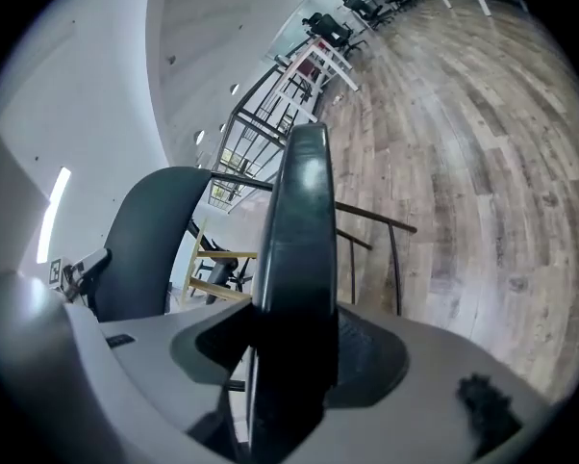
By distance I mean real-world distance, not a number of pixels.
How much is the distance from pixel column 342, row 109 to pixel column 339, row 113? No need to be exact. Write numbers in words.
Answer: six centimetres
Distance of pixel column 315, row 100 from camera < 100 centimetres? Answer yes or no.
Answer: no
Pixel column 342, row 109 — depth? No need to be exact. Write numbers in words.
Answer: one hundred twenty-eight centimetres
